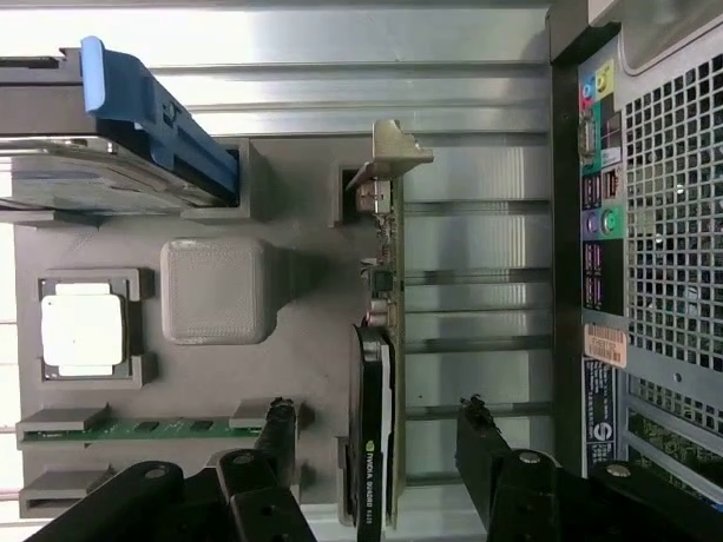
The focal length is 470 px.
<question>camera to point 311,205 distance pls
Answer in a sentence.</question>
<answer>The picture puts point 311,205 at a depth of 10.3 inches.</answer>
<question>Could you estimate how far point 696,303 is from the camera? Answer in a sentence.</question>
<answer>Measured from the camera, point 696,303 is 6.8 inches away.</answer>
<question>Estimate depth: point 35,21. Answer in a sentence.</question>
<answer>Seen from the camera, point 35,21 lies at a depth of 10.3 inches.</answer>
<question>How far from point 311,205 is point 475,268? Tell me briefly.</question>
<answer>Straight-line distance, point 475,268 to point 311,205: 4.0 inches.</answer>
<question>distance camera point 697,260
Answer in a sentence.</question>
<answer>Point 697,260 has a depth from the camera of 6.8 inches.</answer>
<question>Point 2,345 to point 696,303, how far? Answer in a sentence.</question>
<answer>Point 2,345 and point 696,303 are 13.7 inches apart.</answer>
